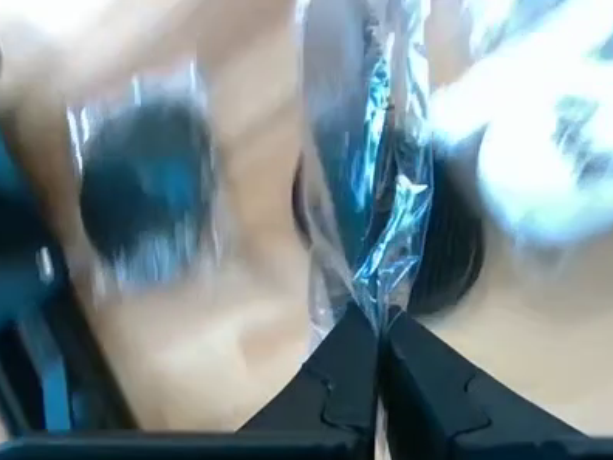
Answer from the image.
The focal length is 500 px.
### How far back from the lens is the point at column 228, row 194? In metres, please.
0.251 metres

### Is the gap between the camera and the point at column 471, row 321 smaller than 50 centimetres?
Yes

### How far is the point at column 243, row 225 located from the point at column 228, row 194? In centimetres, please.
1.7 centimetres

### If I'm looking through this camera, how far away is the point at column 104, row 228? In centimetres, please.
27.2 centimetres

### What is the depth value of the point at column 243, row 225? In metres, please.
0.250 metres

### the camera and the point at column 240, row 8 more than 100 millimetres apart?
Yes

